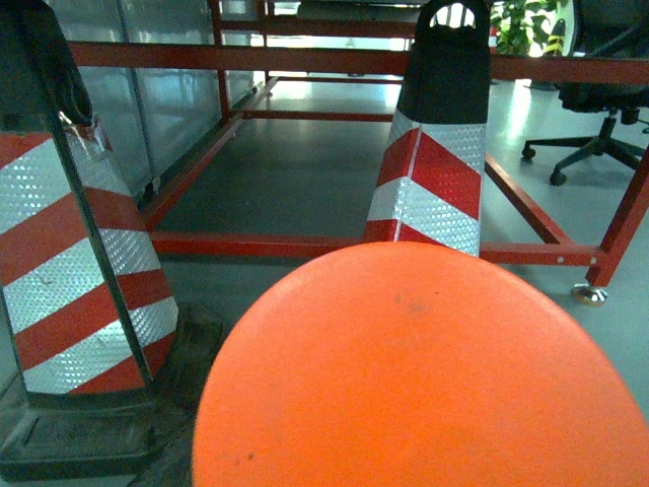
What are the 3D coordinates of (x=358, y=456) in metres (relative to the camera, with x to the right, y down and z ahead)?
(0.005, 0.041, 0.081)

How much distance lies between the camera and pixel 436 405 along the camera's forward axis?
8.7 cm

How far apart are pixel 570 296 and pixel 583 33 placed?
1.241 meters

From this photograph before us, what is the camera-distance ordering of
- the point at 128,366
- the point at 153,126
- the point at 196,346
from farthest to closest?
the point at 153,126 → the point at 196,346 → the point at 128,366

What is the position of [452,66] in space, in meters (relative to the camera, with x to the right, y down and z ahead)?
(0.152, -0.231, 0.508)

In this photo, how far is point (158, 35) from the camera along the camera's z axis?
4.595 feet

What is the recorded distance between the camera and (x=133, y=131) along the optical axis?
1.268 metres

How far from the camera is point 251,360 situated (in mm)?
95

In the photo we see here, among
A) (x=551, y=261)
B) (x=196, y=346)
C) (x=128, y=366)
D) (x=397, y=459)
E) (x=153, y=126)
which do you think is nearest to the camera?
(x=397, y=459)

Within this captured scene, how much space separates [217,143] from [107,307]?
1233mm

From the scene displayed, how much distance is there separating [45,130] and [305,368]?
1.765ft

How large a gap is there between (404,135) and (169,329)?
52.2 cm

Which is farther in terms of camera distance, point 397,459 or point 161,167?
point 161,167

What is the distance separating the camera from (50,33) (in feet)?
1.576

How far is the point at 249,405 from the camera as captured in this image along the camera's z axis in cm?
8.8

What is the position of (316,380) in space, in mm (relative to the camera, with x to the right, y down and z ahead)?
(-3, 29, 89)

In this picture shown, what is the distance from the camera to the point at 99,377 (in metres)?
0.628

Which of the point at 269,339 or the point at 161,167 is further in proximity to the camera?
the point at 161,167

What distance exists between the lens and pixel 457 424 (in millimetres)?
86

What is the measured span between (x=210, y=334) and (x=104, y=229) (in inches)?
13.24

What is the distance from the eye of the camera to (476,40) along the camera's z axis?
1.665 ft

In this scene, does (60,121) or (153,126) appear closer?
(60,121)

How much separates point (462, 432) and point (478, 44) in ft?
1.774
